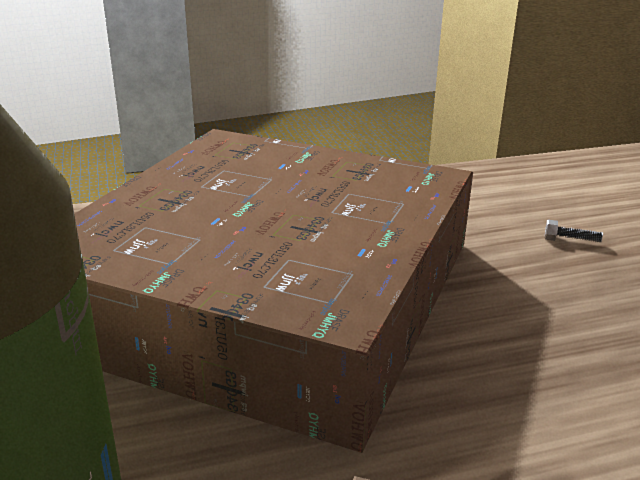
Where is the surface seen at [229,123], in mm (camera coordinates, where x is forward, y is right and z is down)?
(2451, -318, -409)

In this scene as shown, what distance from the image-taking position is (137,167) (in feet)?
6.738

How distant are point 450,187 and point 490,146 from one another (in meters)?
1.123

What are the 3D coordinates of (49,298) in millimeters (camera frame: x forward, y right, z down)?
(137, -53, 11)

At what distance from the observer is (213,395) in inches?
9.94

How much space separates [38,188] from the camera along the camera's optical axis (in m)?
0.135

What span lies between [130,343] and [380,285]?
0.310 feet

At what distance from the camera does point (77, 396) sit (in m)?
0.152

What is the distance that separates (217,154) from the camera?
0.359 m

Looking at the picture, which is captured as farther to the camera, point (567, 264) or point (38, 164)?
point (567, 264)

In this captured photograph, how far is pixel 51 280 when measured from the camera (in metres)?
0.137

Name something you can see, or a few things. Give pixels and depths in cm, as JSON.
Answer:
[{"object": "bolt", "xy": [570, 232], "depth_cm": 36.8}]

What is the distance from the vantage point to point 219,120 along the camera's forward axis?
2478mm

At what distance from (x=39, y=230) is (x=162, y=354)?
13.0 cm

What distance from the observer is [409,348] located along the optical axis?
27.9 cm

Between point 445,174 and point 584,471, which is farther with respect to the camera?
point 445,174

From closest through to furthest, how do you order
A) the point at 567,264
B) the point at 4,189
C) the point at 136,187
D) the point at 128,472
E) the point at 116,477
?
1. the point at 4,189
2. the point at 116,477
3. the point at 128,472
4. the point at 136,187
5. the point at 567,264

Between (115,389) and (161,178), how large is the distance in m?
0.109
